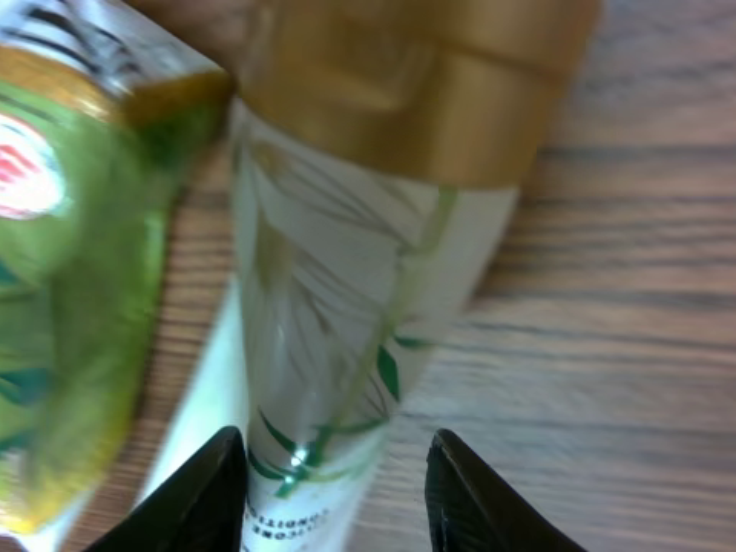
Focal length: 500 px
range to the point at column 486, row 522 = 6.2 centimetres
the point at column 517, row 347 distance from viewpoint = 12.0 centimetres
the point at column 46, row 190 distance from viewpoint = 7.1 centimetres
camera depth of the point at column 174, row 189 = 10.9 centimetres
further back: the point at column 666, row 146 or the point at column 491, row 503 = the point at column 666, row 146
distance from camera to the point at column 653, row 308 = 11.1 centimetres
d(the point at column 46, row 190, the point at column 517, row 347) = 10.1 centimetres
